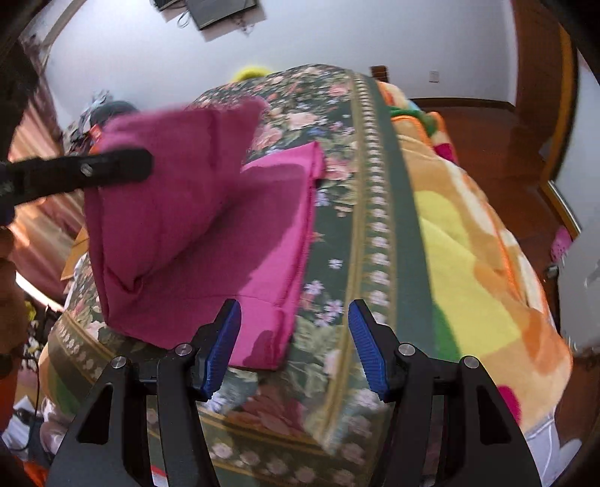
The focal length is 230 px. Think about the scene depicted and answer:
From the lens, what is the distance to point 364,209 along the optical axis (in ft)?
0.733

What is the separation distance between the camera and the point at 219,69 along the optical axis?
1.144 m

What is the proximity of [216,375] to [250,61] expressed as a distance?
1647 millimetres

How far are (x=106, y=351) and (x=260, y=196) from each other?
0.225 meters

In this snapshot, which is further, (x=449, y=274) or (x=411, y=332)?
(x=449, y=274)

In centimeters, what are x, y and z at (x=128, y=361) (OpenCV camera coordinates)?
(-6.2, 4.3, 6.3)

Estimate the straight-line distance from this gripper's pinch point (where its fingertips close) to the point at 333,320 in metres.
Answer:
0.045

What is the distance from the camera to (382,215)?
213 millimetres

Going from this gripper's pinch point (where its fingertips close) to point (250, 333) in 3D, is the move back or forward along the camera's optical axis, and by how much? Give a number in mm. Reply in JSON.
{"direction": "forward", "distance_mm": 20}

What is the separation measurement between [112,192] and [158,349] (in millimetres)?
119

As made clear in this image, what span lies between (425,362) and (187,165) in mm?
179

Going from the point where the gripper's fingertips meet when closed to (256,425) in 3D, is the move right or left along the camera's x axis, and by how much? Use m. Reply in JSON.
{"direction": "left", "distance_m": 0.023}

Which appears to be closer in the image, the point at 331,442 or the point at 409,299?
the point at 331,442

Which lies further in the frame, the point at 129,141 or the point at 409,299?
the point at 409,299

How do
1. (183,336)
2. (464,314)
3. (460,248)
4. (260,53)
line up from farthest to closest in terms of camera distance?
(260,53) > (460,248) > (183,336) > (464,314)

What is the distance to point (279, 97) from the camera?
51.1cm

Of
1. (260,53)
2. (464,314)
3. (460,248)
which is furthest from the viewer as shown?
(260,53)

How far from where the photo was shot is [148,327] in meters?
0.155

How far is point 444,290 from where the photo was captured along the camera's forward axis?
14.9cm

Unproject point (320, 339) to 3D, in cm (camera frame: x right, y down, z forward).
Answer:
(1.9, 6.3, 15.0)

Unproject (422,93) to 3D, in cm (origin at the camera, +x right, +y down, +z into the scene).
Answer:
(95.1, -114.2, 121.9)

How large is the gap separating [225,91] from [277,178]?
2.199 feet

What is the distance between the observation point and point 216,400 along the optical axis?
11.7cm

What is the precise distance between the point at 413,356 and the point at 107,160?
16.0 centimetres

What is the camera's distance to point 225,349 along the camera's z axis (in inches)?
3.39

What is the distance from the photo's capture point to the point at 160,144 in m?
0.121

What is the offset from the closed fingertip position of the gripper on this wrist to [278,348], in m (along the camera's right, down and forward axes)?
(-0.011, 0.029, 0.013)
